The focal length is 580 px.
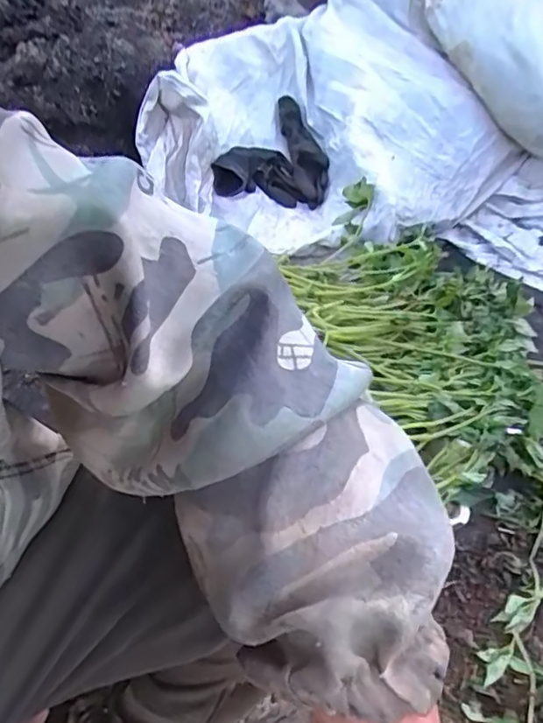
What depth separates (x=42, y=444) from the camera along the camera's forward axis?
329 mm

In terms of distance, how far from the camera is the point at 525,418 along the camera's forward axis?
2.395ft

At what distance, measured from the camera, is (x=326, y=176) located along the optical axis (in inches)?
42.96

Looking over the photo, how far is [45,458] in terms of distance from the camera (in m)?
0.322

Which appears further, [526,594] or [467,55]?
[467,55]

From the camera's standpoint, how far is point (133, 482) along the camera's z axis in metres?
0.274

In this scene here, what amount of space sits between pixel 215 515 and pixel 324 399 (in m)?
0.073

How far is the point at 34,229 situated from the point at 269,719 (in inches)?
20.35

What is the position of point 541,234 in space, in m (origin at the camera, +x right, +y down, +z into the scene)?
(0.507, -0.239, 1.087)

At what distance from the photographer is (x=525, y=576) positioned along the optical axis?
0.681 m

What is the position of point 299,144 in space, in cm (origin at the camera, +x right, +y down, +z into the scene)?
(5.3, -40.6, 108.7)

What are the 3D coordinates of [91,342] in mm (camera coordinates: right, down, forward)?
(-71, -7, 229)

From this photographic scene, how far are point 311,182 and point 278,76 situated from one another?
0.247 m

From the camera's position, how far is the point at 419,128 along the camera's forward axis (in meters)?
1.072

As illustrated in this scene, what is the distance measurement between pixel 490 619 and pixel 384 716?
496 mm

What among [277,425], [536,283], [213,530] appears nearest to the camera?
[277,425]

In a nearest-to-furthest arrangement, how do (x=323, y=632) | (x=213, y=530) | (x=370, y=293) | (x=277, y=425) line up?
(x=323, y=632), (x=277, y=425), (x=213, y=530), (x=370, y=293)

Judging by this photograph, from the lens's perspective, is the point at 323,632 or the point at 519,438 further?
the point at 519,438

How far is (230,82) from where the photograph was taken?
3.645 ft

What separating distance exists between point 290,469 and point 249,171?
35.02 inches

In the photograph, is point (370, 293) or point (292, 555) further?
point (370, 293)

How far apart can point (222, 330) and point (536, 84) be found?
1.077 meters

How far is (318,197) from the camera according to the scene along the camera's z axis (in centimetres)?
107.9
